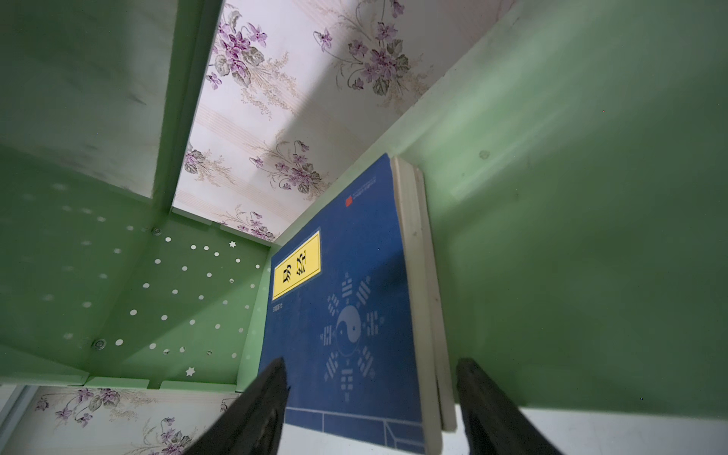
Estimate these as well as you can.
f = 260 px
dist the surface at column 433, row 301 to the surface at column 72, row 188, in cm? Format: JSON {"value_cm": 41.6}
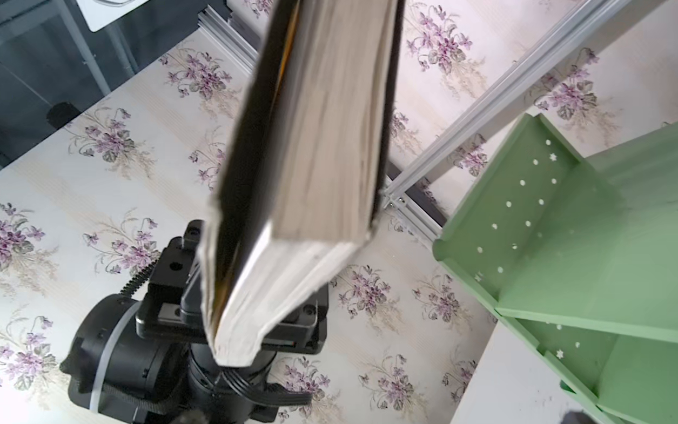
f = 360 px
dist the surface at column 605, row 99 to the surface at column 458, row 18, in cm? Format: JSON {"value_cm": 24.0}
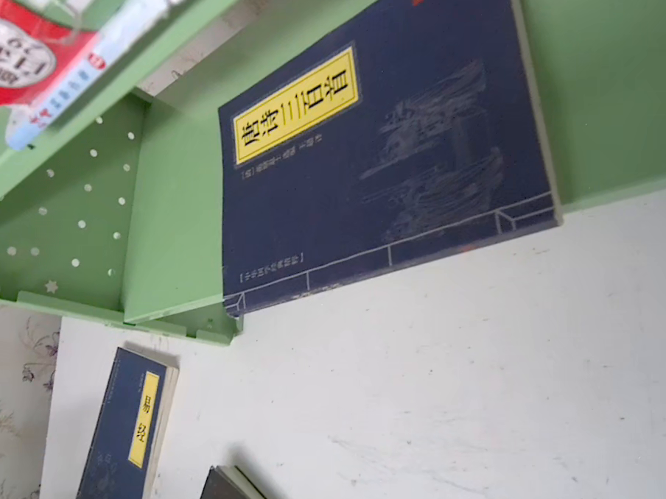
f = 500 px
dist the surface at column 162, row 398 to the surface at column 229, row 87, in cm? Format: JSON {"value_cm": 32.3}
